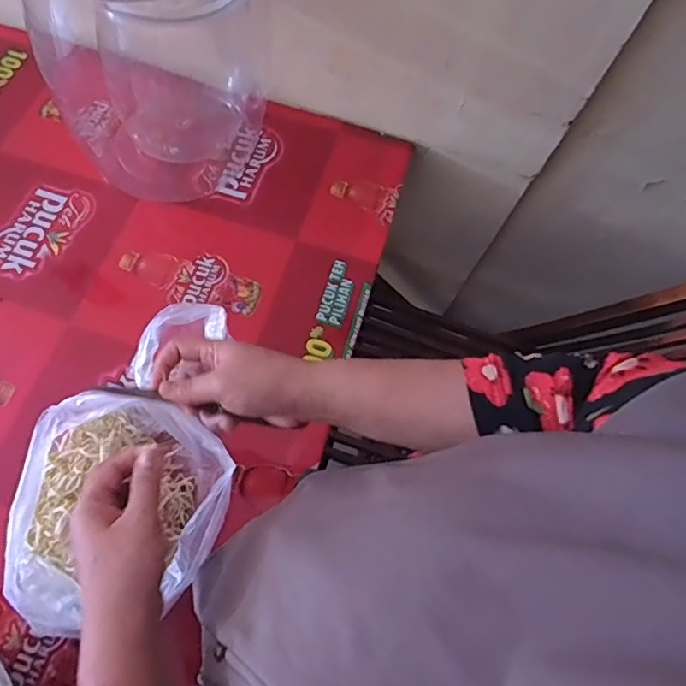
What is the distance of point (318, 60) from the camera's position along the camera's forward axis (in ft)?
2.507

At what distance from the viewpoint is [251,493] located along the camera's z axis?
2.045ft

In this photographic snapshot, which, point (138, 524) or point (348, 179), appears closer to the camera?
point (138, 524)

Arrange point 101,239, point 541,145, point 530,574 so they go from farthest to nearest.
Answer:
point 541,145, point 101,239, point 530,574

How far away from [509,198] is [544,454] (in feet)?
2.371

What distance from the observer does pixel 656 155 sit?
80.2 centimetres

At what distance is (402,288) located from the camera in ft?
3.892

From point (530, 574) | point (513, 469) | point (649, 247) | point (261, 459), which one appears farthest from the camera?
point (649, 247)

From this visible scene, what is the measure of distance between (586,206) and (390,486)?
29.82 inches

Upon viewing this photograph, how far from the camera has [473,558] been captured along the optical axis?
0.245 metres

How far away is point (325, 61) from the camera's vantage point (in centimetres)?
76.4

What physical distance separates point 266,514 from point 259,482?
0.684 ft

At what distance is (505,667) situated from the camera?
0.211 meters

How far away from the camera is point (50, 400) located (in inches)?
24.57

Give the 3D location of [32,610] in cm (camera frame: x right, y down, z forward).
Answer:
(-28.1, 23.8, 47.8)

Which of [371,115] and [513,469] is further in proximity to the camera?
[371,115]

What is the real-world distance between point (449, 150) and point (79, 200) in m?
0.565

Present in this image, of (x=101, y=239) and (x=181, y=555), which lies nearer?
(x=181, y=555)

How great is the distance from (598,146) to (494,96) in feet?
0.632

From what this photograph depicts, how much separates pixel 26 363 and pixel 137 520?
1.257 feet

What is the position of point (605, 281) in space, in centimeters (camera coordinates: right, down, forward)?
(46.7, -11.9, 105.1)

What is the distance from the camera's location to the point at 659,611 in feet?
0.624

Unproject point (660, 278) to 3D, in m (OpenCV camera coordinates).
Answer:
(0.531, -0.118, 0.996)
